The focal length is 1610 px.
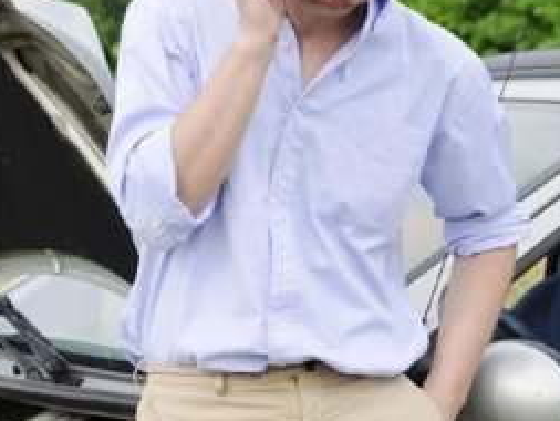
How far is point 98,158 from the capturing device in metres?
3.08

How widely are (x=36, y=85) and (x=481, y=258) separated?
99 centimetres

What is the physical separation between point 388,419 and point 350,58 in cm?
53

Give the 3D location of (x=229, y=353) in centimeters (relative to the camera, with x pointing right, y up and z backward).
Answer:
(-7, -20, -225)

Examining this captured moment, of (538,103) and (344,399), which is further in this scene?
(538,103)

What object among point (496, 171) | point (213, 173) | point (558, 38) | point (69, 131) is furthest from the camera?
point (558, 38)

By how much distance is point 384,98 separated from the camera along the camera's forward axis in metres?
2.36

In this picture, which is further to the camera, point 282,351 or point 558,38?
point 558,38

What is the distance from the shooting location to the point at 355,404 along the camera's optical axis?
2.33 meters

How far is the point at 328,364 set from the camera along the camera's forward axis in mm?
2294

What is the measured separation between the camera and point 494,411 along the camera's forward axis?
8.59ft

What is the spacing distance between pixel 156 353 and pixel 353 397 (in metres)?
0.29

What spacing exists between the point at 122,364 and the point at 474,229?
39.9 inches

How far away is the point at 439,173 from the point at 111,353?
3.64ft

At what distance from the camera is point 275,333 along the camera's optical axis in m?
2.25

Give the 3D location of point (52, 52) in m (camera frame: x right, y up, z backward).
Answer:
(-0.42, 0.29, -2.96)

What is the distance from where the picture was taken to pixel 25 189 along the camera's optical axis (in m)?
3.41

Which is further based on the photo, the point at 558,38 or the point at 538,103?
the point at 558,38

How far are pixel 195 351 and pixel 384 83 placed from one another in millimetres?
481

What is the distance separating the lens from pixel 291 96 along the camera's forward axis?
7.53ft

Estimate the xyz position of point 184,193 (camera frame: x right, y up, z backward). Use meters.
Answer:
(-0.13, 0.02, -2.13)

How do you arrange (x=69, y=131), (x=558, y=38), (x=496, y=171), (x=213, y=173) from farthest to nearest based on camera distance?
(x=558, y=38), (x=69, y=131), (x=496, y=171), (x=213, y=173)

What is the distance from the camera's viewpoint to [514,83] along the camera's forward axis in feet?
12.0
